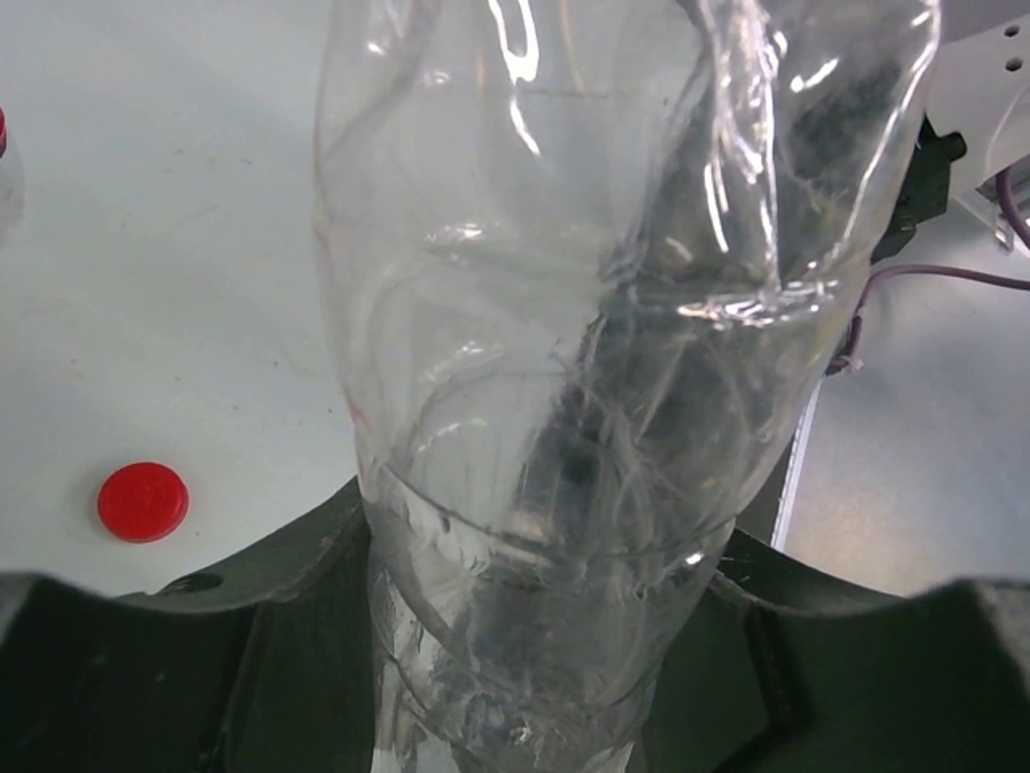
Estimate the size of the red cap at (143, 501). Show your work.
Real size ≈ 3.2 cm
Edge pixels: (143, 462), (143, 541)
Size in pixels = 541 - 462 = 79 px
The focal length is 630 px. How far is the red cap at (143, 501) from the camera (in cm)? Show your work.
Depth = focal length · real size / size in pixels = 630 · 3.2 / 79 = 25.5 cm
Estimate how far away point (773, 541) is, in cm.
36.5
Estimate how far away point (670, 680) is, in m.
0.097
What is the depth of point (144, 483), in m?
0.252
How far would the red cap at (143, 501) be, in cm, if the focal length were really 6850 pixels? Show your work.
Depth = focal length · real size / size in pixels = 6850 · 3.2 / 79 = 277.5 cm
